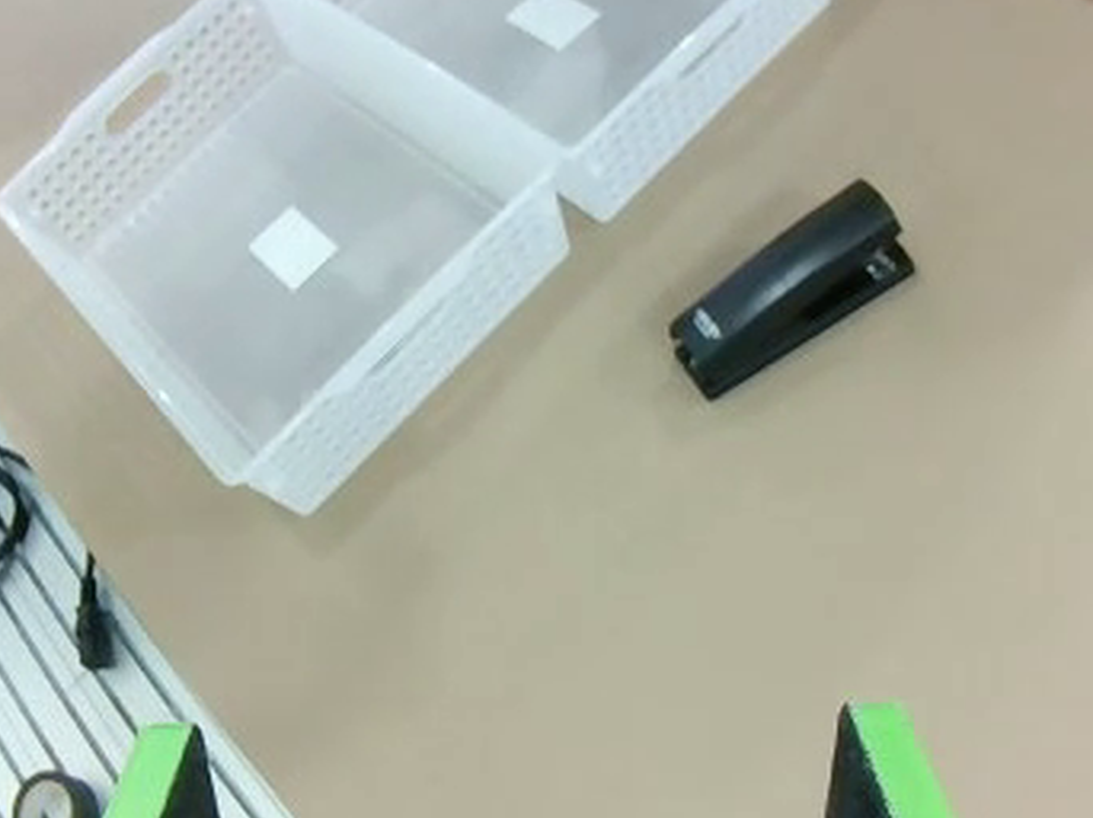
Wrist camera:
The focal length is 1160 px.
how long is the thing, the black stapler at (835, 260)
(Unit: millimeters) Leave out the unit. 116
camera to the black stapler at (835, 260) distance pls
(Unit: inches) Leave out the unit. 19
